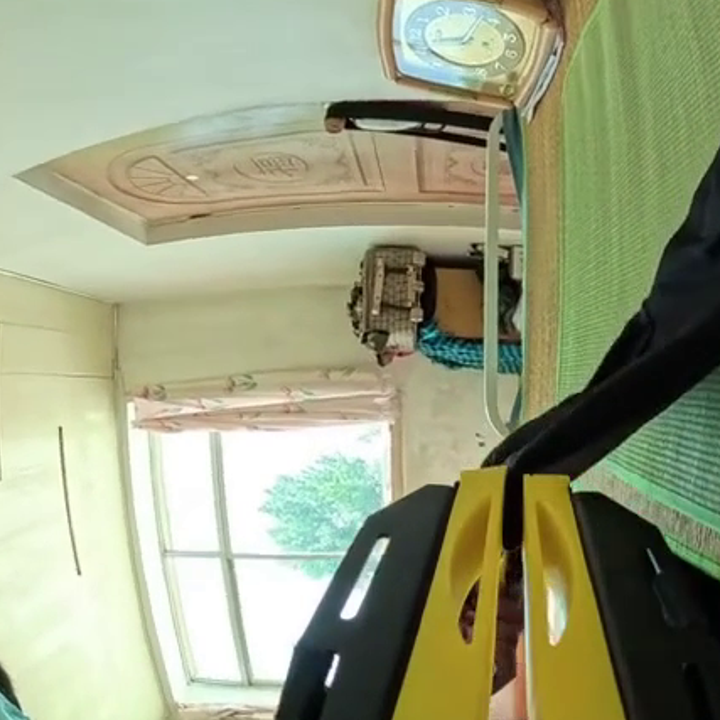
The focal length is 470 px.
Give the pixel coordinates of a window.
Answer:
[258,552]

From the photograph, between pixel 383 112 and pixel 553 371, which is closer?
pixel 553 371

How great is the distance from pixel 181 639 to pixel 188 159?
412.0 centimetres

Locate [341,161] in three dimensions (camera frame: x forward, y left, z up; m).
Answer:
(2.006, 0.110, 0.849)

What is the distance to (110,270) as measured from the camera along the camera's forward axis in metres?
3.073

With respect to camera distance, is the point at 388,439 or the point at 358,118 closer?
the point at 358,118

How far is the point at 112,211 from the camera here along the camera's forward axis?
2.325m

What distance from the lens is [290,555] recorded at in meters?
3.797

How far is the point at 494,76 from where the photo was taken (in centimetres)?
114.4

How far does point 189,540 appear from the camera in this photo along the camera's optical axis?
397.3cm

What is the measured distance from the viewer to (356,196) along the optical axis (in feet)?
7.817

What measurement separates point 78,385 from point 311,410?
1.871 m

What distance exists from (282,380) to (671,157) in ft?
10.792

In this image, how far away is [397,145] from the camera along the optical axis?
6.053ft

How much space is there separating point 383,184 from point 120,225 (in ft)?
4.526

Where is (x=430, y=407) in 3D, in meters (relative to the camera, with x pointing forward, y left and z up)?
(3.443, -0.518, -0.337)

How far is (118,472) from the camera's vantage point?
12.661 feet

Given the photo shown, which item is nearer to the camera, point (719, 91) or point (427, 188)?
point (719, 91)
